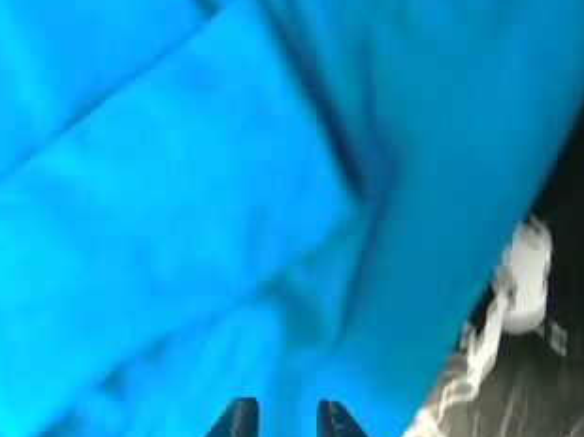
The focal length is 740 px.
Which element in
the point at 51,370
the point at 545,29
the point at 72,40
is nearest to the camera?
the point at 545,29

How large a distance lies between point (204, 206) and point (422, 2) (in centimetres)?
6.3

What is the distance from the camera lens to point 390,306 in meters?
0.16

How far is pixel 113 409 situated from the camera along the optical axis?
0.20 meters

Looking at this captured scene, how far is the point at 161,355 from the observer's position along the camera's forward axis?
0.611 feet

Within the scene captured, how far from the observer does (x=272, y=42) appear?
153 mm

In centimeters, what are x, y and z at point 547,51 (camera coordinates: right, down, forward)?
(4.4, -2.9, 13.3)

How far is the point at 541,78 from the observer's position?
134mm

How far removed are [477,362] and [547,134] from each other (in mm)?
49

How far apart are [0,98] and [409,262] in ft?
0.36

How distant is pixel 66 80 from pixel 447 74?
0.09 m

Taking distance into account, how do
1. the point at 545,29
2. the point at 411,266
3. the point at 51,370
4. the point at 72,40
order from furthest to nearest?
the point at 51,370 → the point at 72,40 → the point at 411,266 → the point at 545,29

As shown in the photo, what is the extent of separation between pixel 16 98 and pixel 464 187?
0.11 meters

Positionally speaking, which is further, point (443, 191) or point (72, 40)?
point (72, 40)

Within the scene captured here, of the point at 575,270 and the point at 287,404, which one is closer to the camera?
the point at 575,270

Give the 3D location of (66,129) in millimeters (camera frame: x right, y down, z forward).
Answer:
(-54, -21, 181)

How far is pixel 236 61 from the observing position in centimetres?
15.7

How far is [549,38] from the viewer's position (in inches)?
5.19

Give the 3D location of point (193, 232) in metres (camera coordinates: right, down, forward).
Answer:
(-0.023, 0.004, 0.170)

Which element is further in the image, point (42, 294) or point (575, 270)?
point (42, 294)

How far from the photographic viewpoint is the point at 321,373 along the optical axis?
167mm

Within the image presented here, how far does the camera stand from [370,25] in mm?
146

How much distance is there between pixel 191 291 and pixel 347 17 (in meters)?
0.07
